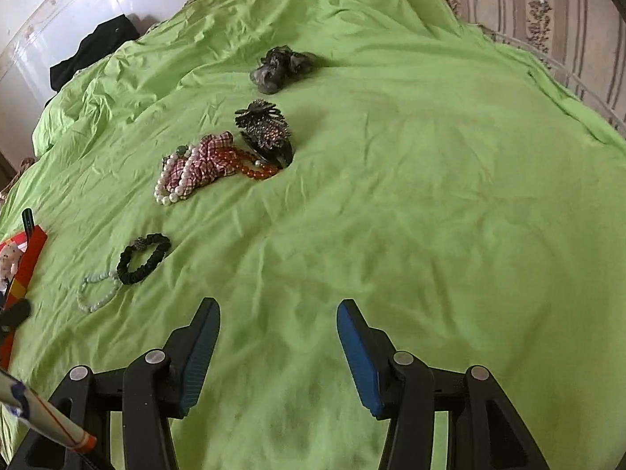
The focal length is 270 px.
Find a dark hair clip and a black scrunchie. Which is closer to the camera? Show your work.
Dark hair clip: at (267, 132), depth ≈ 26.1 cm
Black scrunchie: at (144, 258), depth ≈ 23.4 cm
Comparison: 23.4 < 26.1
Answer: black scrunchie
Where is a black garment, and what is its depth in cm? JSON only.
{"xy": [94, 47], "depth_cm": 51.1}
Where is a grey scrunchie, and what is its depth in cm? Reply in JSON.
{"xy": [283, 67], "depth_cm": 34.8}
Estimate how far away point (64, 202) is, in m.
0.390
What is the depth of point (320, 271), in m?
0.174
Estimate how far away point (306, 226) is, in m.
0.201
